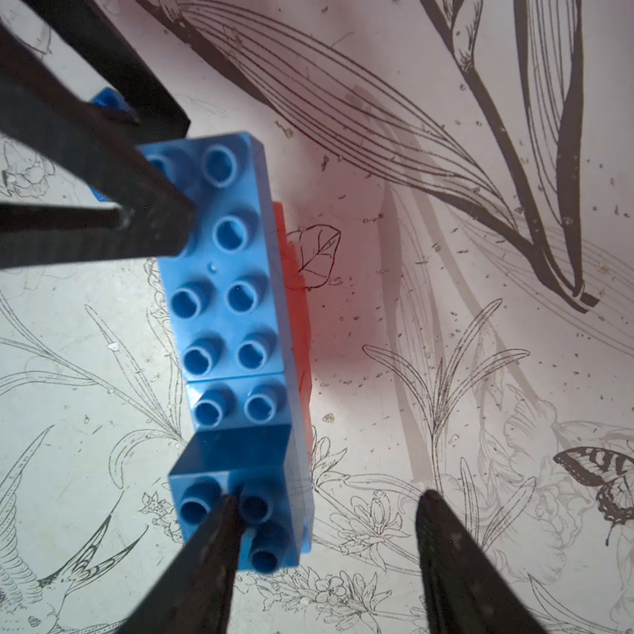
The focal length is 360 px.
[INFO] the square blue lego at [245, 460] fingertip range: 1.1 in.
